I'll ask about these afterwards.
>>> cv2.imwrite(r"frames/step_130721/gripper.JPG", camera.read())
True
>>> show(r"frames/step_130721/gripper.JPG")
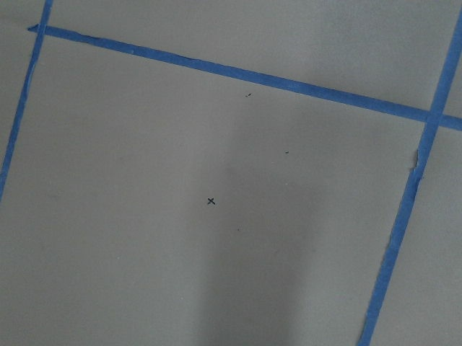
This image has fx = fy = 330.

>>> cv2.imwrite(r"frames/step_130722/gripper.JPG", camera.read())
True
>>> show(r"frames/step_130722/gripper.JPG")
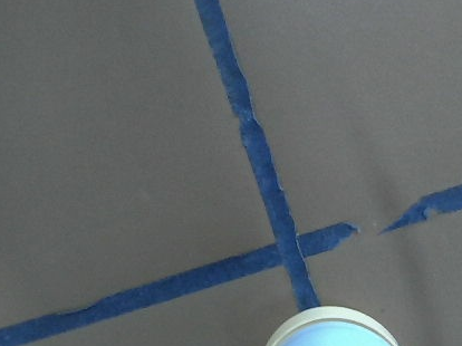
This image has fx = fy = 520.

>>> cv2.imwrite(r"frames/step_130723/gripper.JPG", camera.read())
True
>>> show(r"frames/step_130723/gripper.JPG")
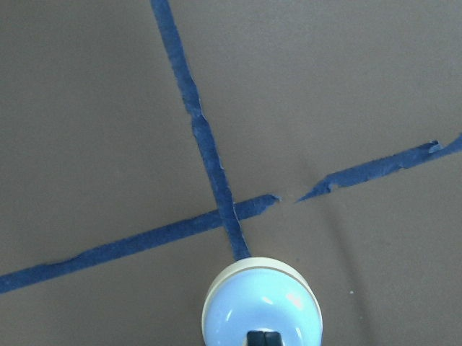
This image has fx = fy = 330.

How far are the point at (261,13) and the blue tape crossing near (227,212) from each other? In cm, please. Measured point to point, the point at (261,13) and the blue tape crossing near (227,212) are 11.7 cm apart.
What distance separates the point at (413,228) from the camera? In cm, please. Relative to the camera, the point at (413,228) sits at a depth of 18.9 cm.
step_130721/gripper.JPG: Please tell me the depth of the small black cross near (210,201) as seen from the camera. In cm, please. The camera is separated from the small black cross near (210,201) by 32.3 cm.
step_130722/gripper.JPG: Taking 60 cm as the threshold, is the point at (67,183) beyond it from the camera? No.
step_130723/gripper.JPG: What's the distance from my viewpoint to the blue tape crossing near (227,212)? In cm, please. The blue tape crossing near (227,212) has a depth from the camera of 19.2 cm.
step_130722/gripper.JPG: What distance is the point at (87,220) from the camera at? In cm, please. The depth of the point at (87,220) is 23.6 cm.
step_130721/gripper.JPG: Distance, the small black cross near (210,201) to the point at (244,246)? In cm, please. distance from the small black cross near (210,201) to the point at (244,246) is roughly 5.4 cm
